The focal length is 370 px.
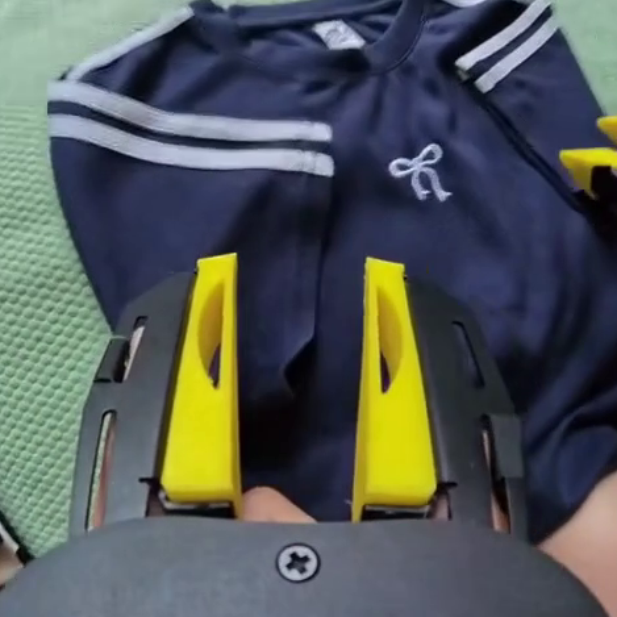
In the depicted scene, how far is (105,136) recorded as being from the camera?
0.211 metres

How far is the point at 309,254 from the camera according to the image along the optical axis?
23.2 centimetres

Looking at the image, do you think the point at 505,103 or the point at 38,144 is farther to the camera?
the point at 505,103

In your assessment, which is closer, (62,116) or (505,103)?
(62,116)

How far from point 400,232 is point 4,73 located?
13.94 inches

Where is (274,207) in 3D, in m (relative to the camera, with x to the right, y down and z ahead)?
(-0.022, -0.065, 0.232)

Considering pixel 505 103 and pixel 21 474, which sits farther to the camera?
pixel 505 103

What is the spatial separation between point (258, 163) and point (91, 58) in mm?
171

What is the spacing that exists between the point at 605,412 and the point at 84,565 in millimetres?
359

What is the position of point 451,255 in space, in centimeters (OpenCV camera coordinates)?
(10.1, -3.6, 24.7)

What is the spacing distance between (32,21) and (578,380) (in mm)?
576

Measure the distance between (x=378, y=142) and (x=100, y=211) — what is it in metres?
0.197

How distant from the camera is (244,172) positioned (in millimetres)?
232

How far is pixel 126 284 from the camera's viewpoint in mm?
209

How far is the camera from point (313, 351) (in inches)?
8.88

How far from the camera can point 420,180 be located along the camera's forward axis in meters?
0.251

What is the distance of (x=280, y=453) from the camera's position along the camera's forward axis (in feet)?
0.700

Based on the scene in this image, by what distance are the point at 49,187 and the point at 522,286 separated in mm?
348

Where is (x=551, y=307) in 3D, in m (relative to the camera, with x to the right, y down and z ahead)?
(0.187, 0.001, 0.249)

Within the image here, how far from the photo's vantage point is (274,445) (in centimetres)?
21.3

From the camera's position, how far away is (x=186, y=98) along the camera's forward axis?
0.233m
